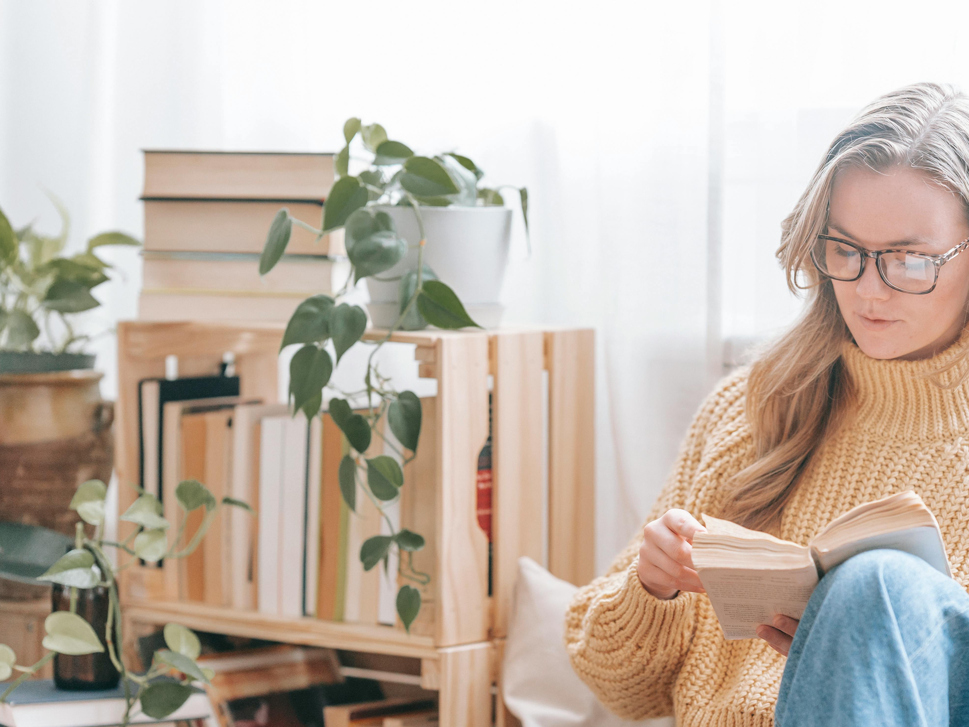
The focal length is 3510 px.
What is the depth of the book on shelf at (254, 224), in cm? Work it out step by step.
Edges: (144, 227), (341, 232)
True size ≈ 21.1 cm
Size in pixels = √((341 - 144)² + (232 - 227)²) = 197 px
Distance = focal length × true size / size in pixels = 3510 × 21.1 / 197 = 375.9 cm
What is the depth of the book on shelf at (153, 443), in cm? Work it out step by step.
Edges: (161, 378), (161, 498)
True size ≈ 13.2 cm
Size in pixels = 498 - 378 = 120 px
Distance = focal length × true size / size in pixels = 3510 × 13.2 / 120 = 386.1 cm
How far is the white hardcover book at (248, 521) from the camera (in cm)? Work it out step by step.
Edges: (269, 403), (232, 607)
True size ≈ 22.5 cm
Size in pixels = √((269 - 232)² + (607 - 403)²) = 207 px
Distance = focal length × true size / size in pixels = 3510 × 22.5 / 207 = 381.5 cm
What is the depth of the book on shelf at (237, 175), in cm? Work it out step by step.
Edges: (144, 175), (334, 177)
True size ≈ 20.2 cm
Size in pixels = √((334 - 144)² + (177 - 175)²) = 190 px
Distance = focal length × true size / size in pixels = 3510 × 20.2 / 190 = 373.2 cm
